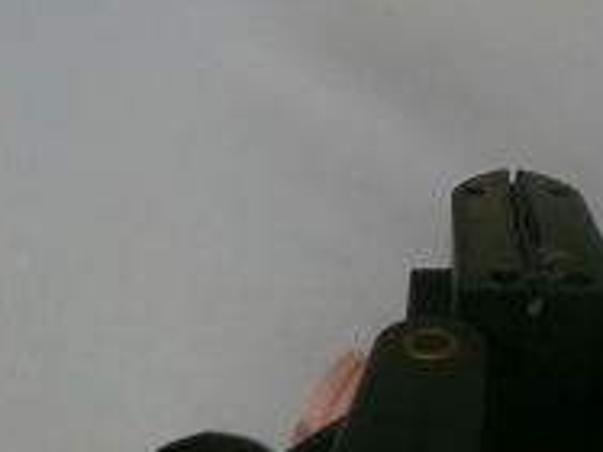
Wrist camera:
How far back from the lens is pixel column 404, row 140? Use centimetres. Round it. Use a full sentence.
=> The depth of pixel column 404, row 140 is 16 centimetres.
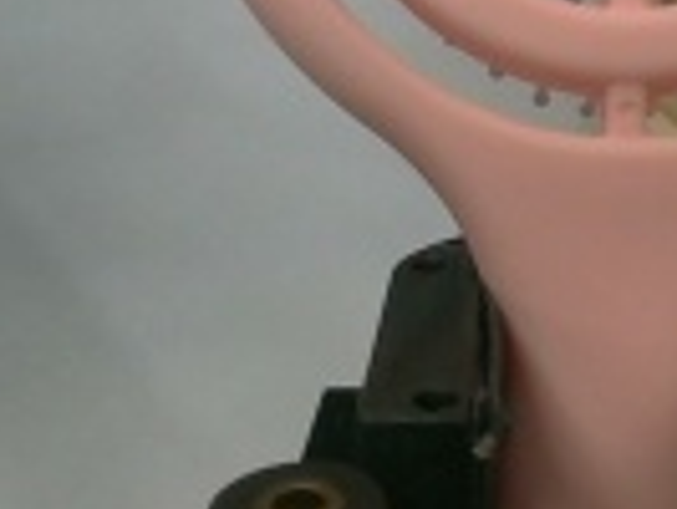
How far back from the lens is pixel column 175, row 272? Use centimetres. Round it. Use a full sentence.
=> The depth of pixel column 175, row 272 is 28 centimetres.
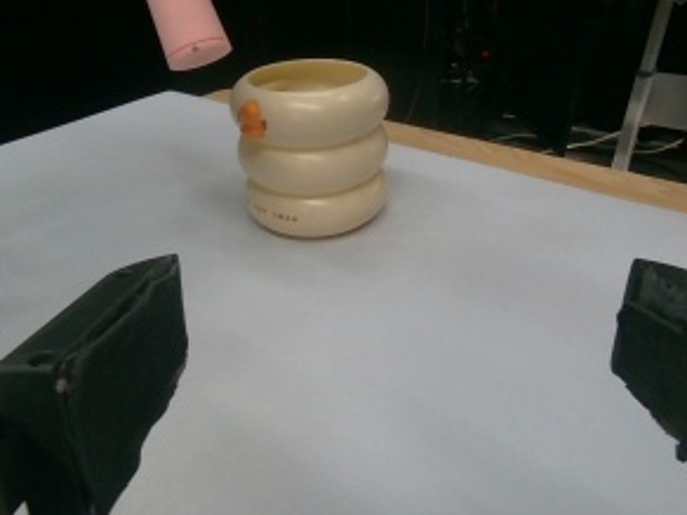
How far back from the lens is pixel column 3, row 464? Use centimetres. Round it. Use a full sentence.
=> The depth of pixel column 3, row 464 is 6 centimetres.
